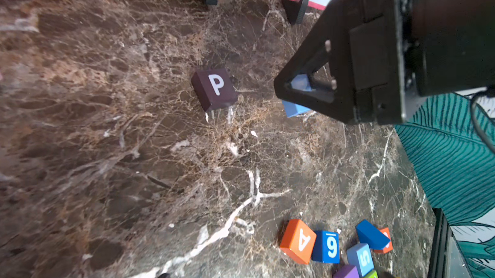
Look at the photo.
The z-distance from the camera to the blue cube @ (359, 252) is 25 cm.
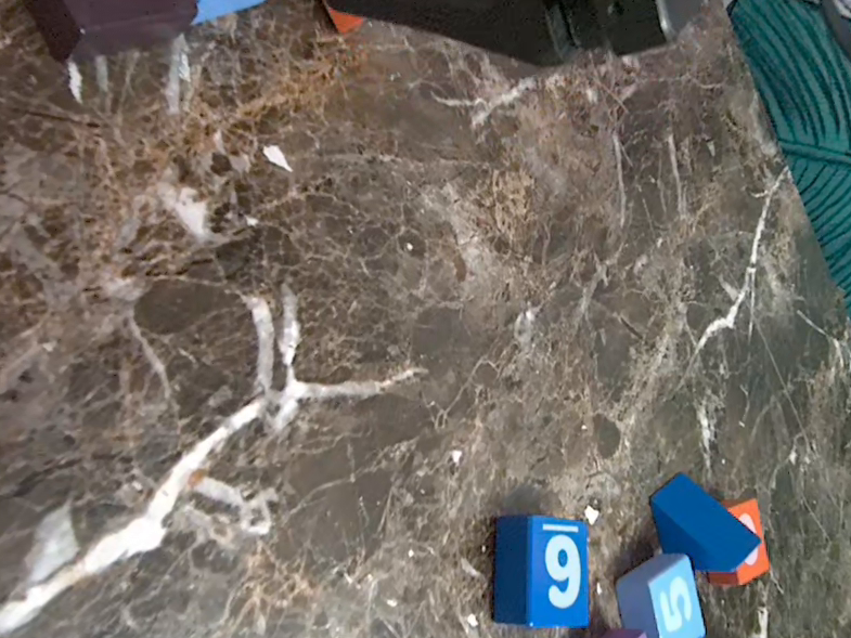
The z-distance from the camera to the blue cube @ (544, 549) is 22 cm.
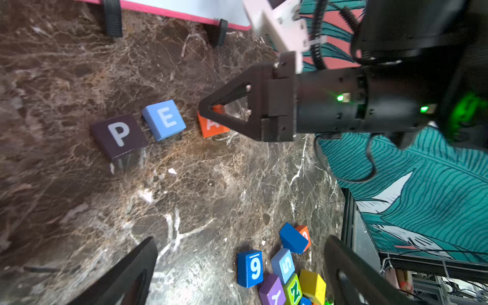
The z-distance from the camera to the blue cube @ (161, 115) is 16 cm.
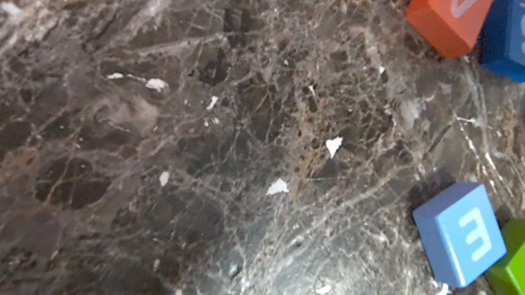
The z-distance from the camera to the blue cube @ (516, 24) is 20 cm.
